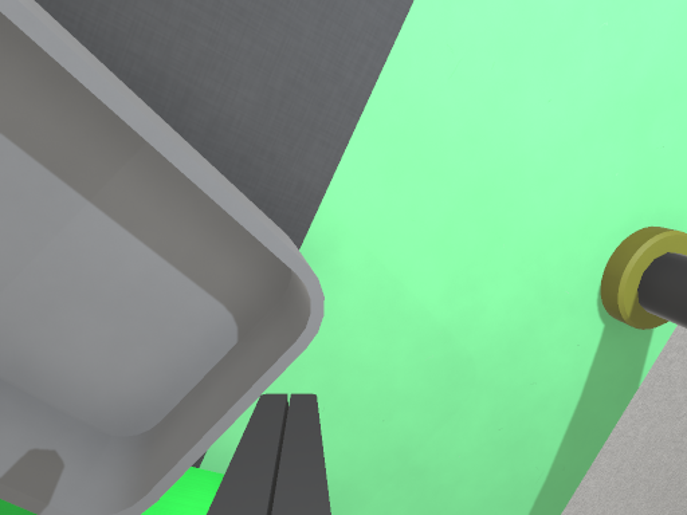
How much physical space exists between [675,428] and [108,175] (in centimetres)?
254.5

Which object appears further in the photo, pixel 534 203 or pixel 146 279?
pixel 534 203

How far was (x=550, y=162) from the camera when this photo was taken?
1.035 feet

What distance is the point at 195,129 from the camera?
242mm

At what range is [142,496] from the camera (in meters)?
0.225

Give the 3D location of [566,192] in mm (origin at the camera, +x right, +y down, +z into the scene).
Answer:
(175, -51, 327)

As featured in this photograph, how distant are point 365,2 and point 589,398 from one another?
39.5 centimetres

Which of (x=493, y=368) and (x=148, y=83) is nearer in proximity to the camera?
(x=148, y=83)

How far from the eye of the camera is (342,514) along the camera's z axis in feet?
1.163

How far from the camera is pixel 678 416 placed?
1927 mm

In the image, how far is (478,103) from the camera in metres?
0.286

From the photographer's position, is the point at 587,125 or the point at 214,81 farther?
the point at 587,125

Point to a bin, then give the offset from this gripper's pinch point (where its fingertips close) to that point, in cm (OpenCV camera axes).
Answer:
[124,286], offset (-11.9, -1.9, 14.7)

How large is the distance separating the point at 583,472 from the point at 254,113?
466 millimetres

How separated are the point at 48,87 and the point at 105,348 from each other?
15.0cm

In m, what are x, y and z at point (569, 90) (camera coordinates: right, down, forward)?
(0.164, -0.121, 0.303)

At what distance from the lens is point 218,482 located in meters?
0.301

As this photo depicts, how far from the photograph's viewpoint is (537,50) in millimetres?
287
